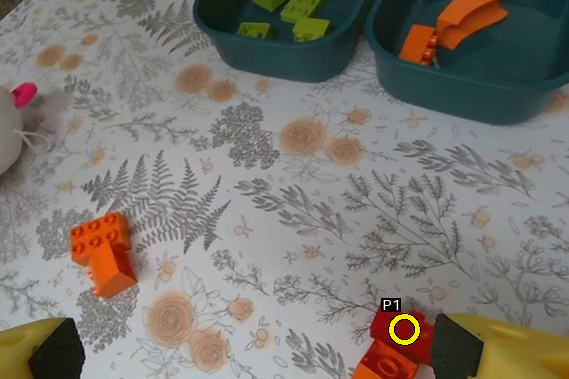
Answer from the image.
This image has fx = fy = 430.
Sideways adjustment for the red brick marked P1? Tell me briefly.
Approximately 0.10 m to the right.

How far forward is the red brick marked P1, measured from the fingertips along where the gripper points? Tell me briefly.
It's 0.13 m.

